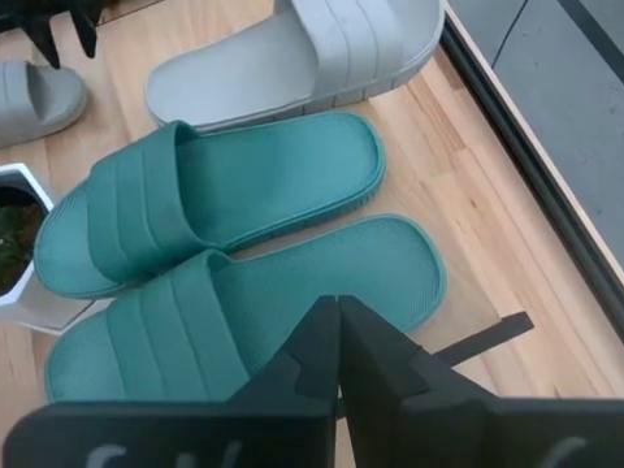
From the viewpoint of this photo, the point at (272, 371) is 6.5 cm away.
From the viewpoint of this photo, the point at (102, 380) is 24.6 cm away.
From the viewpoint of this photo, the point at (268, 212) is 29.3 cm away.
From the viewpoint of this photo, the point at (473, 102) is 51.7 cm away.
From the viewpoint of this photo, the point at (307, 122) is 31.8 cm away.
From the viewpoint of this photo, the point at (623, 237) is 134.0 cm away.
